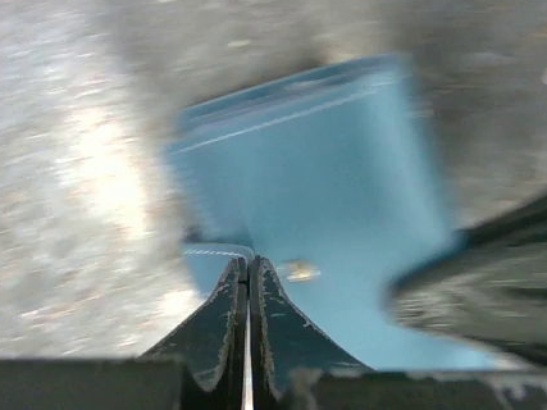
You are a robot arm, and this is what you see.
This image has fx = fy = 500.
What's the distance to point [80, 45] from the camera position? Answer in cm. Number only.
15.9
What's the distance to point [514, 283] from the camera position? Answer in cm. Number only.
12.9
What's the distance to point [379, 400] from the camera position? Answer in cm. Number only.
3.3
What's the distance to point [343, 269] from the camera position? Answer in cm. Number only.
15.2
